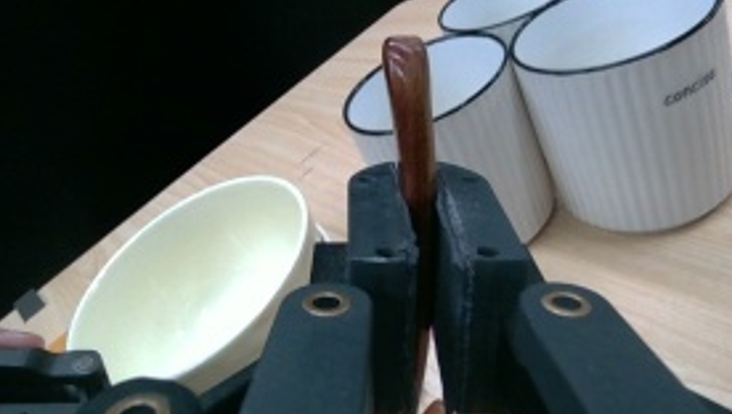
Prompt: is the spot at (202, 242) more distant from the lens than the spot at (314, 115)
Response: no

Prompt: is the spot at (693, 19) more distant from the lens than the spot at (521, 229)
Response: no

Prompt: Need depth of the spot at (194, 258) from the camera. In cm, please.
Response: 30.4 cm

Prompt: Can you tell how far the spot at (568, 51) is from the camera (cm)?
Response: 28.3 cm

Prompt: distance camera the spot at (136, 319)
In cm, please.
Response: 28.3 cm

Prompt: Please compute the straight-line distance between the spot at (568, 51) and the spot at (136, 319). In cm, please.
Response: 25.1 cm

